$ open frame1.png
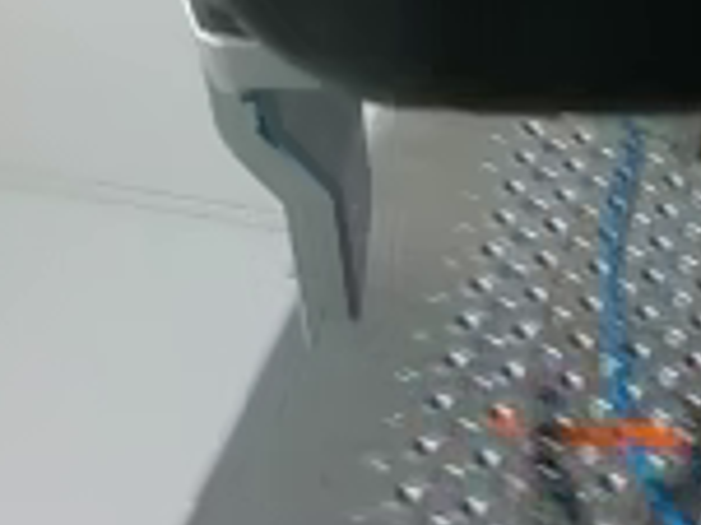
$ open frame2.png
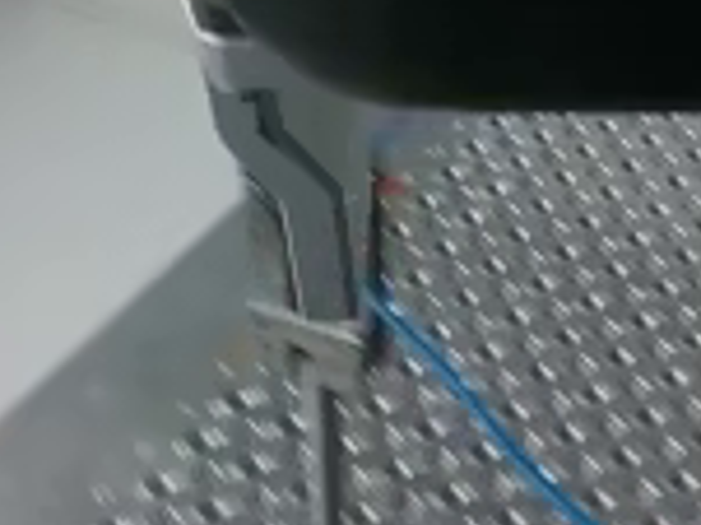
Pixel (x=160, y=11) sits 6 feet from the camera.
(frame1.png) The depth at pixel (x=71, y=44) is 5 feet.
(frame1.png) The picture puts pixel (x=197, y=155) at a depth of 5 feet.
